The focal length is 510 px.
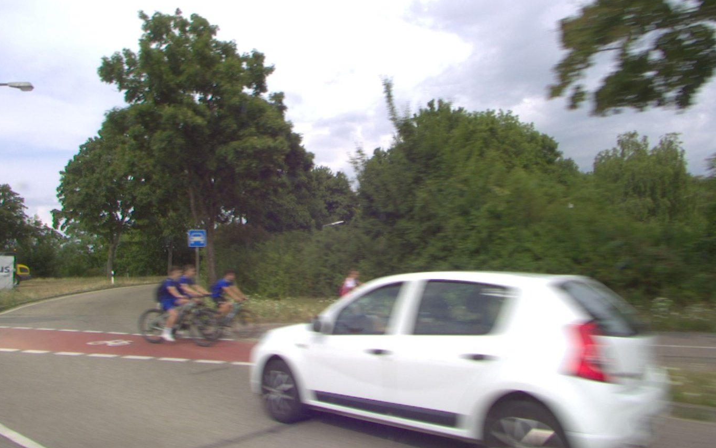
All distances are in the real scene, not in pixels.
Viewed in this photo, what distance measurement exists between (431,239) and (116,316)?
10835mm

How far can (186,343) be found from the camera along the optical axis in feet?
36.4

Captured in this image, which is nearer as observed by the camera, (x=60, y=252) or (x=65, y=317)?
(x=65, y=317)

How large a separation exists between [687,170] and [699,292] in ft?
96.8

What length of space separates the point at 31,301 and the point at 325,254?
14492 millimetres

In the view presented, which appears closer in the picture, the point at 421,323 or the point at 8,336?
the point at 421,323

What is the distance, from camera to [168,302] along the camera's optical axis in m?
11.1

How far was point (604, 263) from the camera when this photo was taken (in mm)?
13133

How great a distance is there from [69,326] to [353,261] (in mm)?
9776

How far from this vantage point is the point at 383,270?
58.8 feet

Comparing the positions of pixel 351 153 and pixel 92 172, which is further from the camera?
pixel 92 172

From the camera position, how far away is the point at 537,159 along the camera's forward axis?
40440mm

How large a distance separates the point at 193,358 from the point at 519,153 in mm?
33067

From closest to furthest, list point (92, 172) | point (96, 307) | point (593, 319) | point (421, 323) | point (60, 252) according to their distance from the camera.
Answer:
point (593, 319) < point (421, 323) < point (96, 307) < point (92, 172) < point (60, 252)

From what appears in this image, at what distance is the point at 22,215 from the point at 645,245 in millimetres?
56787

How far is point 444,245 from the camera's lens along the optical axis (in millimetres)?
15067

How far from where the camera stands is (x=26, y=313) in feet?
56.6

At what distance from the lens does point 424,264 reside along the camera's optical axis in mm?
15483

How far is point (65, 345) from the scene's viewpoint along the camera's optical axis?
10.1 metres

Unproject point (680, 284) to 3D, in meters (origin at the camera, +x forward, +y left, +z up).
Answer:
(12.86, -7.95, -1.45)

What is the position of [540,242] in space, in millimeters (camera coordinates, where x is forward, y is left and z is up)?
(14042, -4914, -503)

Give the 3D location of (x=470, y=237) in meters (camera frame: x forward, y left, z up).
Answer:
(15.22, -3.30, -0.38)

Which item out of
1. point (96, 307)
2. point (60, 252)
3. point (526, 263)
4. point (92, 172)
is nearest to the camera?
point (526, 263)
